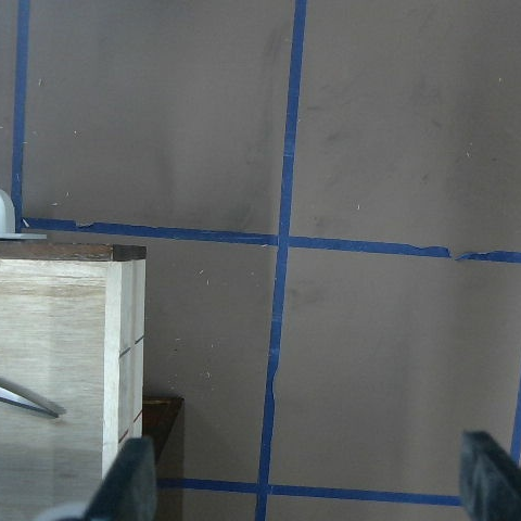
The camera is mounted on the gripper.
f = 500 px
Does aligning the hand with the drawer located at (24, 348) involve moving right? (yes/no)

no

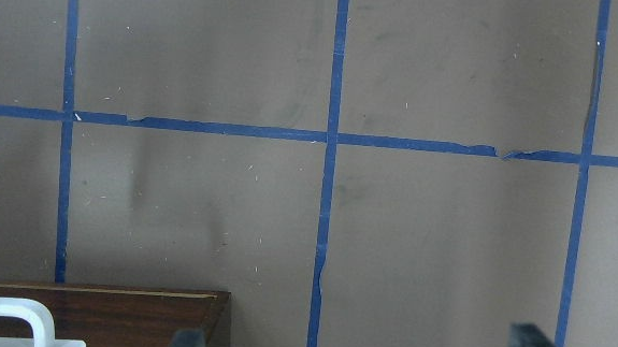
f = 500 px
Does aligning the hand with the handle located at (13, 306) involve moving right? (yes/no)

no

